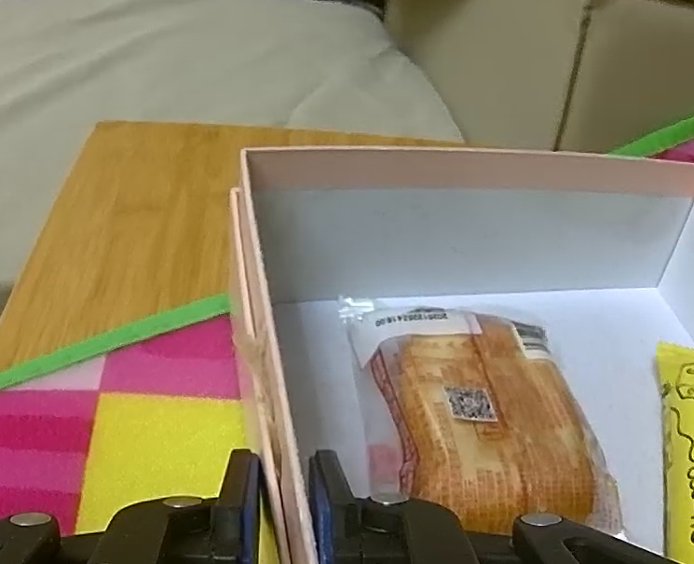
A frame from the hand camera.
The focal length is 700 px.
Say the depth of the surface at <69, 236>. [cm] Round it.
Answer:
roughly 30 centimetres
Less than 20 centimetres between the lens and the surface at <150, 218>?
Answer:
no
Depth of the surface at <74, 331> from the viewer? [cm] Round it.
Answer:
roughly 25 centimetres
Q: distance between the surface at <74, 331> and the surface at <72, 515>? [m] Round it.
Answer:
roughly 0.09 metres
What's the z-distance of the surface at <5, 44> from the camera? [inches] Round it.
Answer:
roughly 24 inches
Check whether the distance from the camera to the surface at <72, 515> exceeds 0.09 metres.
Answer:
yes
